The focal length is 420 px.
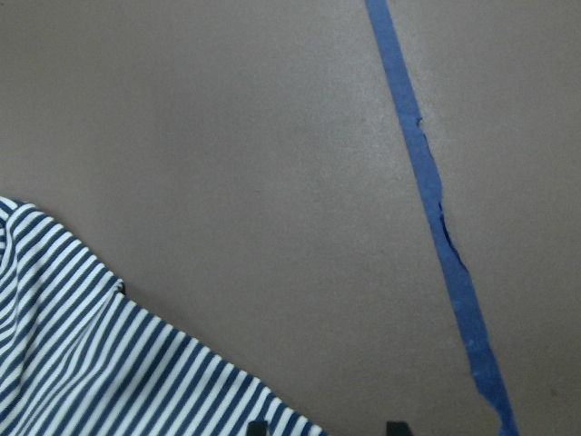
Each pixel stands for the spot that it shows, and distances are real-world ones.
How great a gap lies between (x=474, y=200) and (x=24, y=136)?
23.2cm

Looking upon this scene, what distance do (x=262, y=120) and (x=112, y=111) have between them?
0.083 meters

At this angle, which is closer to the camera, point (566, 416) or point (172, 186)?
point (566, 416)

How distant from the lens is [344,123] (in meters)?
0.199

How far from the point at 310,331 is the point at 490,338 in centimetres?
7.1

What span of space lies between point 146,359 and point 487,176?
165 millimetres

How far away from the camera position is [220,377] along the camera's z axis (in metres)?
0.174

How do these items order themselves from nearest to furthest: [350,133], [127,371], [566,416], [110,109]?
[566,416] → [127,371] → [350,133] → [110,109]

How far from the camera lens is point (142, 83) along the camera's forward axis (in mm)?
225

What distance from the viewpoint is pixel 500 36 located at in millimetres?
197

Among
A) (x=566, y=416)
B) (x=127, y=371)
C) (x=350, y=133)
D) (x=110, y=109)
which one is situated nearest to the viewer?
(x=566, y=416)

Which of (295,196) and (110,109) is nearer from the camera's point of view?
(295,196)

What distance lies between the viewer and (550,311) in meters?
0.163

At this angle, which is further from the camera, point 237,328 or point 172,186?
point 172,186

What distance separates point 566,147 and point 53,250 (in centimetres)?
23.6

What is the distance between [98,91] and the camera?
22.8 cm

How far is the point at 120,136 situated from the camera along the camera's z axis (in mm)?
218

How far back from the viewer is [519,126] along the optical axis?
184 mm

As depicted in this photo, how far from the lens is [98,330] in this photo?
7.21 inches

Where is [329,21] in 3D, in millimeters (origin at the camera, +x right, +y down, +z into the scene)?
(20, -100, 215)

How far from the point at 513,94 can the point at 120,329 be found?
7.97 inches

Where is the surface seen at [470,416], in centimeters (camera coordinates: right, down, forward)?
(6.7, 7.5, 15.8)

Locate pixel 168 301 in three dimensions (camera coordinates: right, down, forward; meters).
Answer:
(-0.056, 0.038, 0.191)
